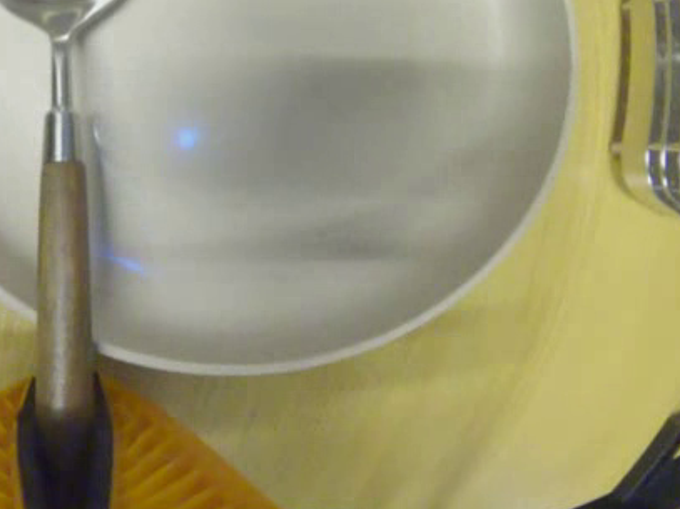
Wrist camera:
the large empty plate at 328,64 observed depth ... 6.4 inches.
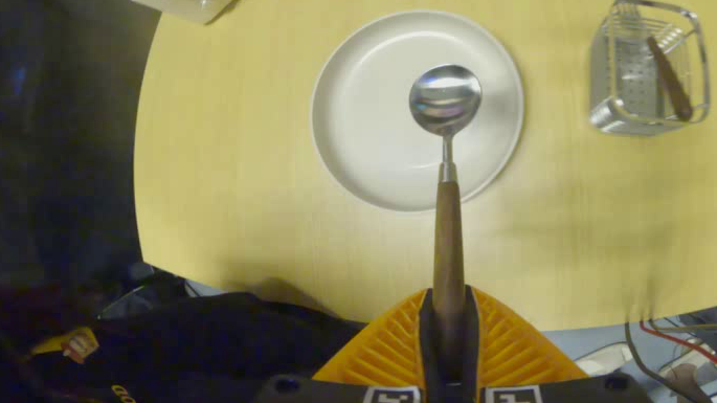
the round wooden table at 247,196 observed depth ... 16.0 inches.
